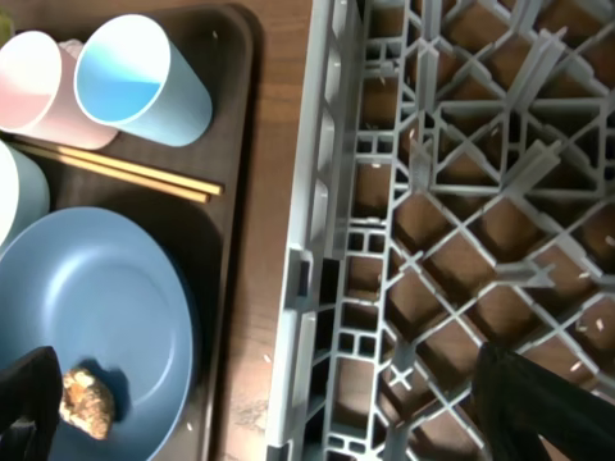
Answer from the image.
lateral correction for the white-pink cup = left: 199 millimetres
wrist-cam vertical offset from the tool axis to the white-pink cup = up: 22 millimetres
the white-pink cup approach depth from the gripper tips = 282 millimetres
